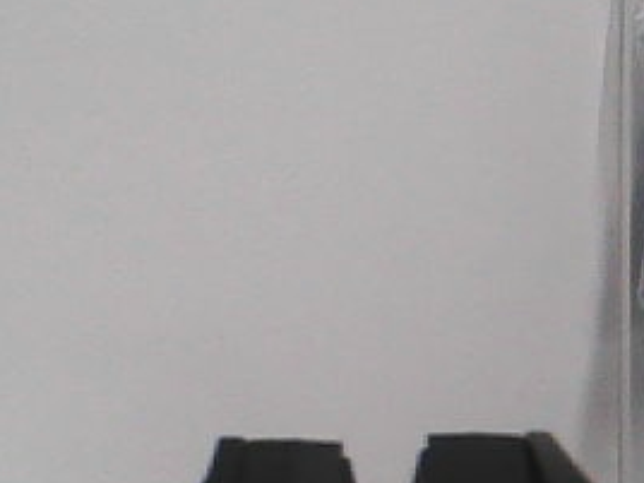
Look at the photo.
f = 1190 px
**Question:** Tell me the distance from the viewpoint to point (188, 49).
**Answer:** Approximately 25.7 in.

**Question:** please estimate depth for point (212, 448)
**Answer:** It's 28.2 in away.

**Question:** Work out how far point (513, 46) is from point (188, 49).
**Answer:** About 7.1 in.

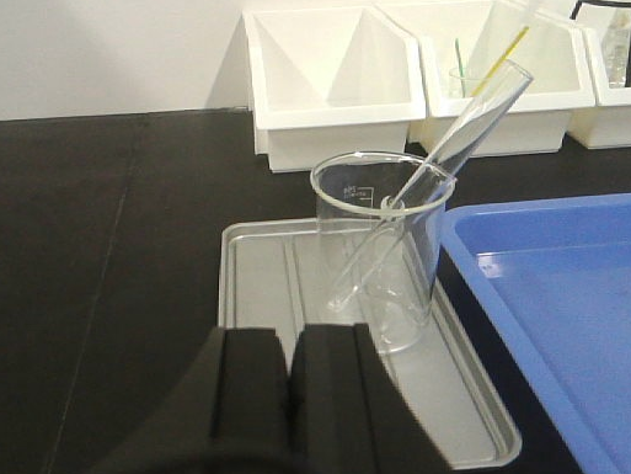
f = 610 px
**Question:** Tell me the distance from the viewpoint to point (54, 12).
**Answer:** Approximately 26.3 in.

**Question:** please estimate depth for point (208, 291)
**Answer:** It's 16.4 in away.

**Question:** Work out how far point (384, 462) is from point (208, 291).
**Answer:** About 13.6 in.

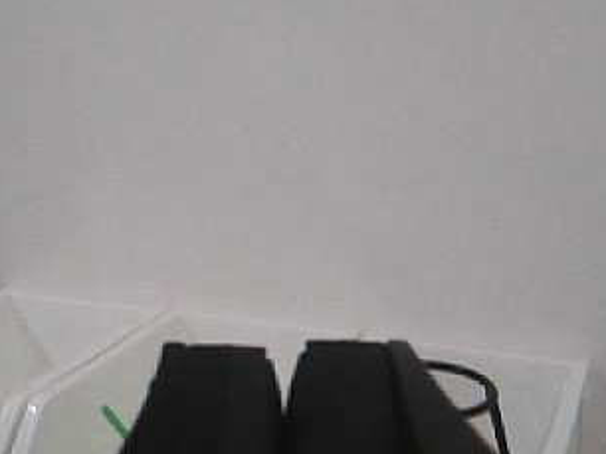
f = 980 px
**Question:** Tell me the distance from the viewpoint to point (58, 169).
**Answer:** Approximately 31.2 in.

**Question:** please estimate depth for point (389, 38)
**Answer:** It's 26.5 in away.

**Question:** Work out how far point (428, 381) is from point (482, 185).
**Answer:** About 22.7 in.

